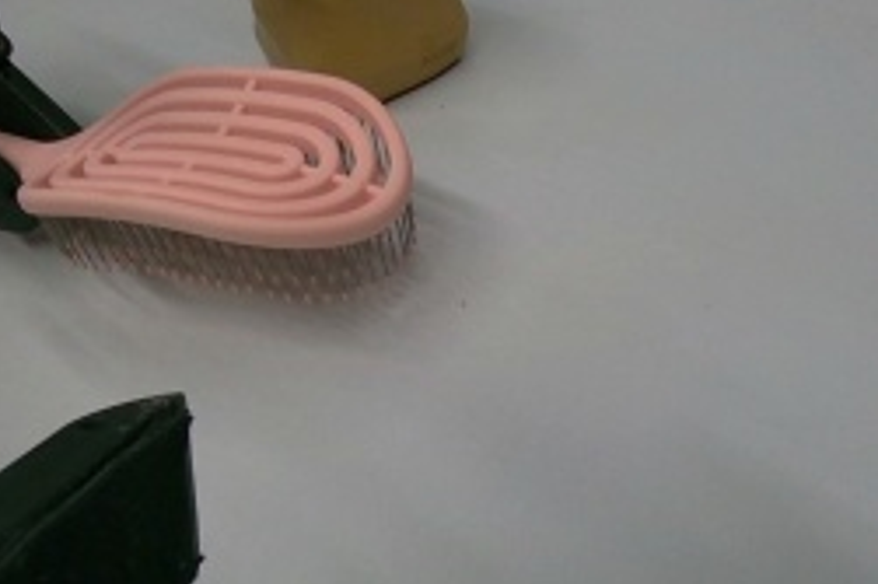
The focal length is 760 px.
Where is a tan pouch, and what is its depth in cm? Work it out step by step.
Pixel: (358, 8)
Edges: (257, 19), (466, 19)
Size in pixels = 466 - 257 = 209 px
Actual size ~ 8.2 cm
Distance = focal length * actual size / size in pixels = 760 * 8.2 / 209 = 29.8 cm
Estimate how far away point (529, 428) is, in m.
0.19
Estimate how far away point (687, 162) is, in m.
0.26
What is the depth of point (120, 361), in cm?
22.3
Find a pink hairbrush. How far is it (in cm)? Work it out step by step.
Pixel: (236, 183)
Edges: (22, 183), (411, 183)
Size in pixels = 411 - 22 = 389 px
Actual size ~ 11.9 cm
Distance = focal length * actual size / size in pixels = 760 * 11.9 / 389 = 23.2 cm
